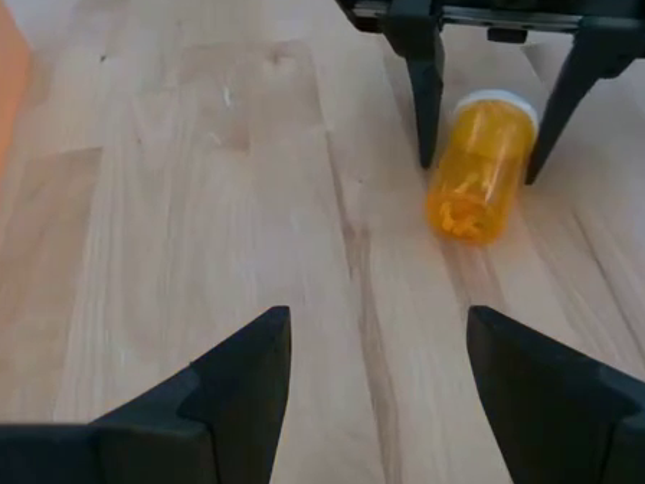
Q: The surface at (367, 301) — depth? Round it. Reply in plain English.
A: Looking through the camera, the surface at (367, 301) is about 22 cm away.
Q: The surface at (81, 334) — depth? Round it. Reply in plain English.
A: Looking through the camera, the surface at (81, 334) is about 23 cm away.
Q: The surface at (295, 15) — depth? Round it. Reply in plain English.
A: Looking through the camera, the surface at (295, 15) is about 36 cm away.
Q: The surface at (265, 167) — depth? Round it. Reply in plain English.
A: Looking through the camera, the surface at (265, 167) is about 28 cm away.
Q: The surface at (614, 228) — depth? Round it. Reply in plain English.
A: Looking through the camera, the surface at (614, 228) is about 23 cm away.
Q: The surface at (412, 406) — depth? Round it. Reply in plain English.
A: Looking through the camera, the surface at (412, 406) is about 19 cm away.
